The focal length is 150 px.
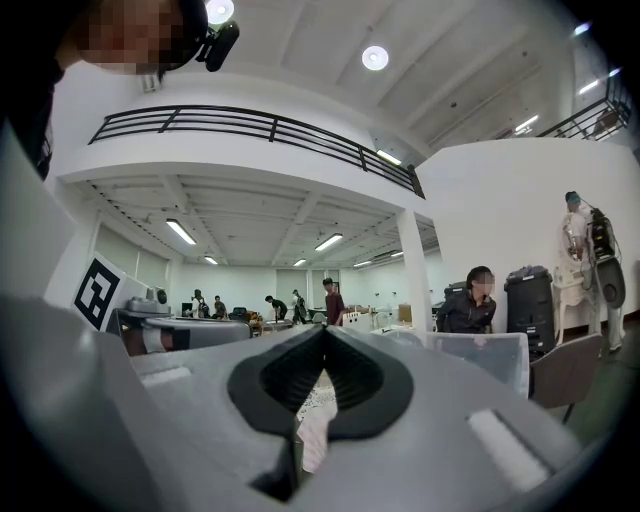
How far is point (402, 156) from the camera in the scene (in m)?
5.193

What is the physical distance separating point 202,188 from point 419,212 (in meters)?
3.540

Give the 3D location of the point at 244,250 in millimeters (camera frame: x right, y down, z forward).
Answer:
(-2547, -42, 4490)

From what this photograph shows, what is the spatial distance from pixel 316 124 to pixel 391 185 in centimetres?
179.3

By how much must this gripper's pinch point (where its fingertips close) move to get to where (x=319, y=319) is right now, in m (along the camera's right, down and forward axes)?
(-0.138, 1.996, 4.226)

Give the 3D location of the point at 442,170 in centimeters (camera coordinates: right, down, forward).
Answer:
(240.8, -166.0, 239.1)

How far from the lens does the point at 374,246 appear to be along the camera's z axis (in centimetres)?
512.8

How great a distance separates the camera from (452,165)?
85.81 inches

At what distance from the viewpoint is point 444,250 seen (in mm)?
2408

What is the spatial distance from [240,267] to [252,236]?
2741 millimetres

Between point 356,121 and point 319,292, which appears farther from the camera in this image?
point 319,292

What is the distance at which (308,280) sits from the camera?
19.526ft

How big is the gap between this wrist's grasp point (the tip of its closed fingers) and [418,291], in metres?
2.386

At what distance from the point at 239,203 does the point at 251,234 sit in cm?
135.3

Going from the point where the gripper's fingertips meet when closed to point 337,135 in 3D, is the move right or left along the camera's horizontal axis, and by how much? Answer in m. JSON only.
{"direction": "right", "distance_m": 0.233}

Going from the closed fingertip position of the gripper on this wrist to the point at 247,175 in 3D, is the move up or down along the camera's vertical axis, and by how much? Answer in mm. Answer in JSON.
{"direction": "up", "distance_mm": 842}

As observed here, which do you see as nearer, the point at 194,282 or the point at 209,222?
the point at 209,222

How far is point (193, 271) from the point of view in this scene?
481.8cm

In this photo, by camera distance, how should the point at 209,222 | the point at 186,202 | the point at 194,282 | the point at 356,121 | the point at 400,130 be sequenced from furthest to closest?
the point at 194,282 → the point at 400,130 → the point at 356,121 → the point at 209,222 → the point at 186,202

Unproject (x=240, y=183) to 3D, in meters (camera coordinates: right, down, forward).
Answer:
(-1.117, -0.912, 1.763)

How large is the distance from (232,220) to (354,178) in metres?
2.387

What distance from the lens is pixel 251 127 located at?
1580 mm

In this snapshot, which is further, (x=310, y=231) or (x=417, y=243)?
(x=310, y=231)

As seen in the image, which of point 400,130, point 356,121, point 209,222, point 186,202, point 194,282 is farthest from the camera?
point 194,282

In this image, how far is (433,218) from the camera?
2.643 m

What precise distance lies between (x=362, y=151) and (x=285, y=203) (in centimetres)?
171.0

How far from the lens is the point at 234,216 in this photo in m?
2.413
